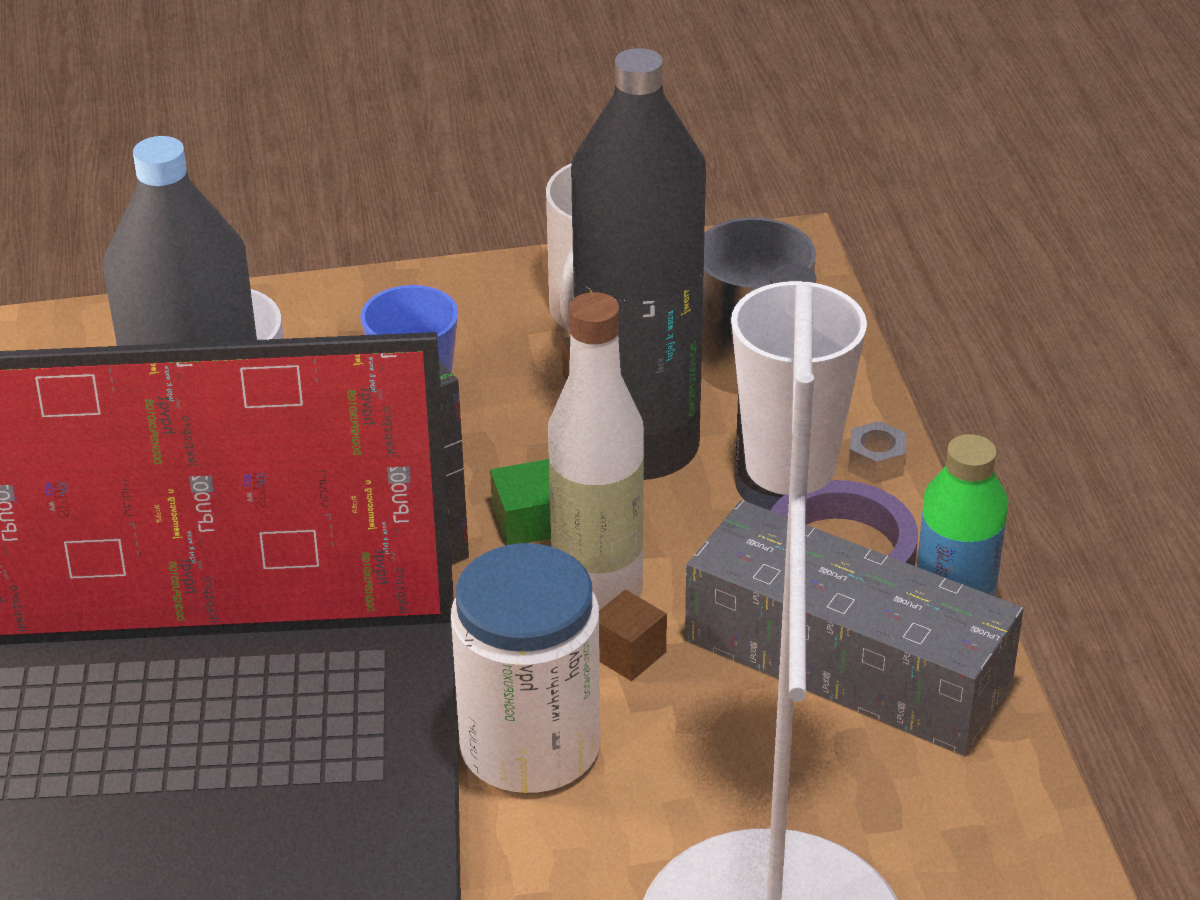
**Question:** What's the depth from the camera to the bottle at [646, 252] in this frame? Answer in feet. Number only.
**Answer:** 5.1

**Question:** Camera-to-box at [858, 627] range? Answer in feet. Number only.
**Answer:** 4.8

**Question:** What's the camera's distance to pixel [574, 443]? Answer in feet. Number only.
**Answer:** 4.8

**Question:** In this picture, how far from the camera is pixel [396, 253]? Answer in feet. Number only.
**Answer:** 10.5

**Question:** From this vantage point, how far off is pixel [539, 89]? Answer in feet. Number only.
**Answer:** 11.5

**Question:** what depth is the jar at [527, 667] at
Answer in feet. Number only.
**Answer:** 4.5

